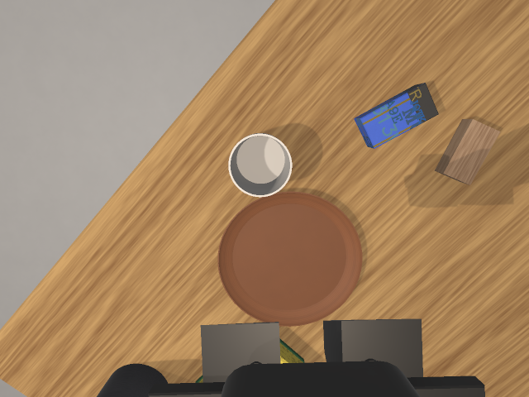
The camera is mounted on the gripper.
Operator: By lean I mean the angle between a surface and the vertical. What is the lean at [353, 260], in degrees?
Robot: 60
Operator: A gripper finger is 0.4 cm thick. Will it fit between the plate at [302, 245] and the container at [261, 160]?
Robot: yes
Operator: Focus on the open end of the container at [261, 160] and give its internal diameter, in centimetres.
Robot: 4.6
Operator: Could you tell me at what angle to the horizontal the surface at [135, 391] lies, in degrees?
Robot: 87
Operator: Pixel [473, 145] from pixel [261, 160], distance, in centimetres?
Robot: 18.0
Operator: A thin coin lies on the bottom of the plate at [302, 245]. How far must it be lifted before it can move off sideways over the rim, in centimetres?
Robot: 0.8
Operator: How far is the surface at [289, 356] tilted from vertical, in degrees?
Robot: 0
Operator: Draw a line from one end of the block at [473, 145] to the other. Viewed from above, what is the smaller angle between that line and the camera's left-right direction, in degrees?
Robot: 67
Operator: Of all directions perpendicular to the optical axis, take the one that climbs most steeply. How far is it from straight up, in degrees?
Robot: 77
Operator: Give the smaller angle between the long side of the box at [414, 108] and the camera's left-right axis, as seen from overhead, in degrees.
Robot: 29
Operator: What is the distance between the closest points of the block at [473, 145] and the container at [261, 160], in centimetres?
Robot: 13.4
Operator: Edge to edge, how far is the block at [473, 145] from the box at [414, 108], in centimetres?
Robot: 3.0
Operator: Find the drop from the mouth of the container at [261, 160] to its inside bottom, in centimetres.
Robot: 3.9
